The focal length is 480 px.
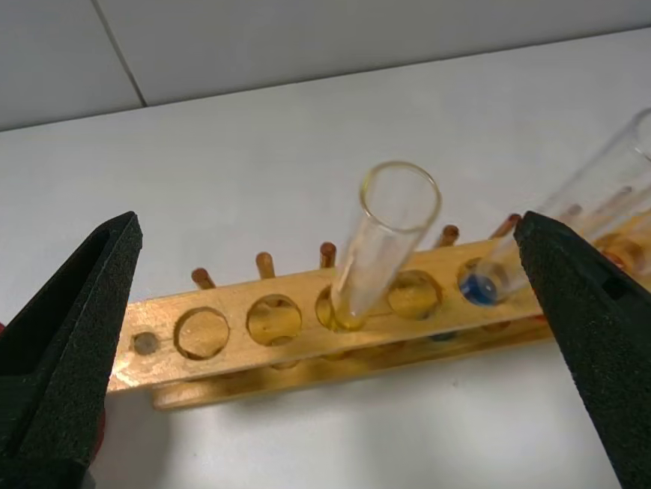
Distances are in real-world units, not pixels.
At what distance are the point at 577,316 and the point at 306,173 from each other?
0.247 metres

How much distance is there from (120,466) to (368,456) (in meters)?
0.133

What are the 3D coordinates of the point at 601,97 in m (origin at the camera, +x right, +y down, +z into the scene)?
(0.197, -0.105, 0.359)

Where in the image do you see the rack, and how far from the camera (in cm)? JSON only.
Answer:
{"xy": [266, 343], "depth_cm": 19.6}

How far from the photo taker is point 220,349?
0.194m

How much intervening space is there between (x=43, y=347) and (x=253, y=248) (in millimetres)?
229

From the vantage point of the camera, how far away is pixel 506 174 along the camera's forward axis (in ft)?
1.086

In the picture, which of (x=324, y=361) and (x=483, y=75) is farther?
(x=483, y=75)

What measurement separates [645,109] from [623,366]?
342 mm

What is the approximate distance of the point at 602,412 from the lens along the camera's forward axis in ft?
0.301

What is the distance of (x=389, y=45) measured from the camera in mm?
350

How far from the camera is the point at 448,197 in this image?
32.3 cm

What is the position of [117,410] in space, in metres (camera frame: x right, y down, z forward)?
(-0.118, 0.094, 0.264)

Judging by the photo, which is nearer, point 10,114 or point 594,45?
point 10,114

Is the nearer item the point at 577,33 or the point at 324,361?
the point at 324,361

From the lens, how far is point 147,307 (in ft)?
0.646

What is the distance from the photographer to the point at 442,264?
207 mm

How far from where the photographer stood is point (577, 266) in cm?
10.1

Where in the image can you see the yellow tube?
[383, 238]
